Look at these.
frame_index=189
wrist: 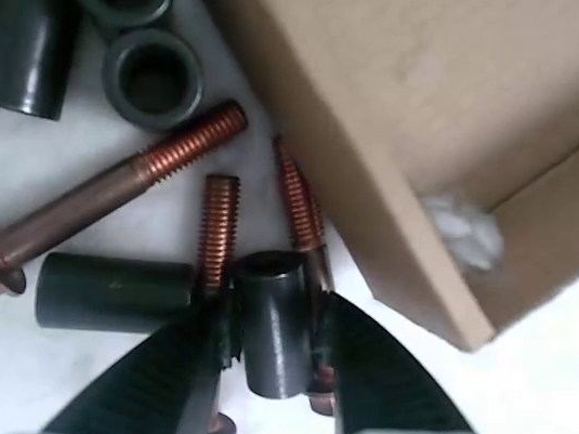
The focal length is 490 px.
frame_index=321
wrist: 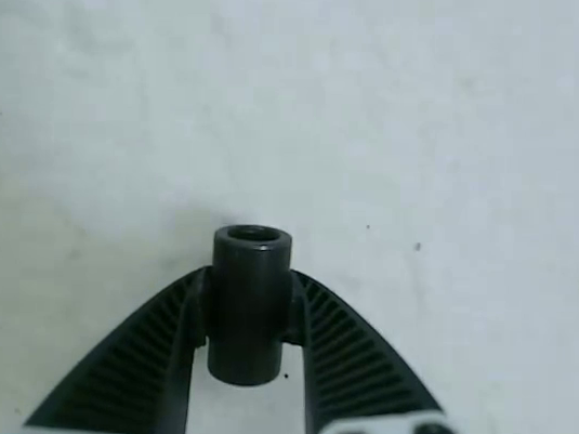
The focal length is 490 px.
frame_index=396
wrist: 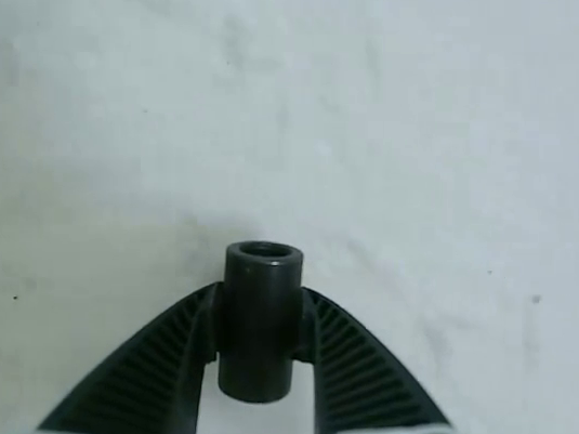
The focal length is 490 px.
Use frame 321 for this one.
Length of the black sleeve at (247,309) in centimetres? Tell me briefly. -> About 4.1 centimetres, I think.
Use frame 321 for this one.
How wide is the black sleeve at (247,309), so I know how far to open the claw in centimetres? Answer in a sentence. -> I'd estimate 2.2 centimetres.
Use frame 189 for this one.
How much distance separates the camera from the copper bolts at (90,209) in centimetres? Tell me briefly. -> Maybe 10.5 centimetres.
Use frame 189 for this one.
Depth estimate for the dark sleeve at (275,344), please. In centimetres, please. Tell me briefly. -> Somewhere near 11.4 centimetres.
